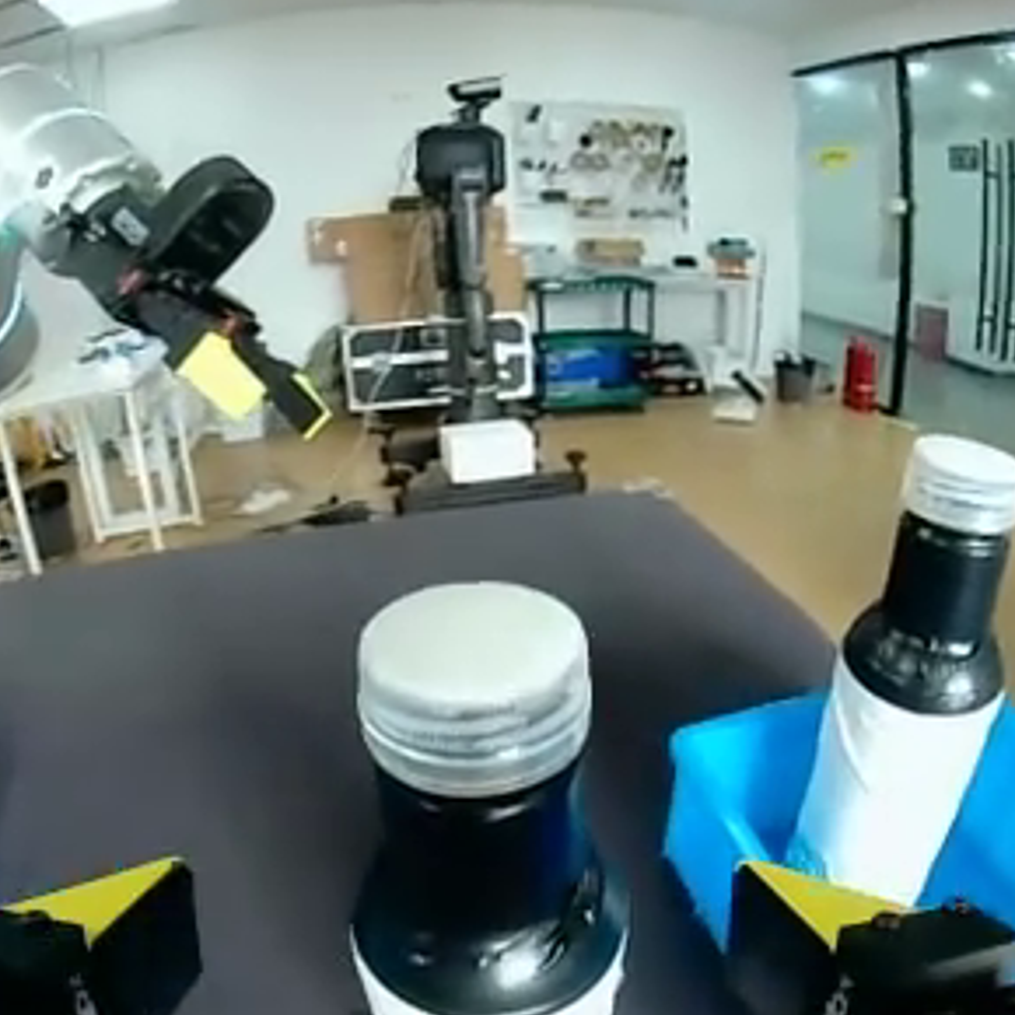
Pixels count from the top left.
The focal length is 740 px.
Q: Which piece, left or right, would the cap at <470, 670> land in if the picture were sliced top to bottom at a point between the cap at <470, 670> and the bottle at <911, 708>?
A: left
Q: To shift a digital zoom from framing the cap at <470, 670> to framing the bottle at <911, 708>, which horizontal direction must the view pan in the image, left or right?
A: right
